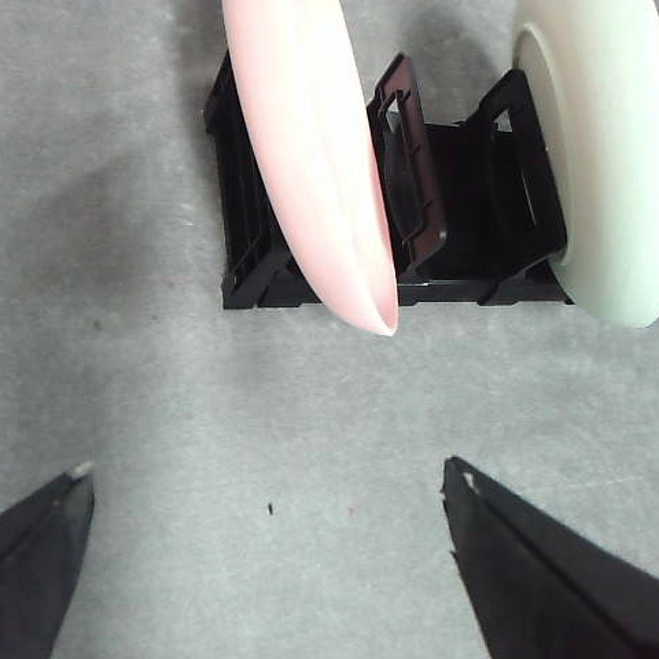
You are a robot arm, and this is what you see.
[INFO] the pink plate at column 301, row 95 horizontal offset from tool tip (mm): 9 to the right
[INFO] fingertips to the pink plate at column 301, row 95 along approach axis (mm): 101
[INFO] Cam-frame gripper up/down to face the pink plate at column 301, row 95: up
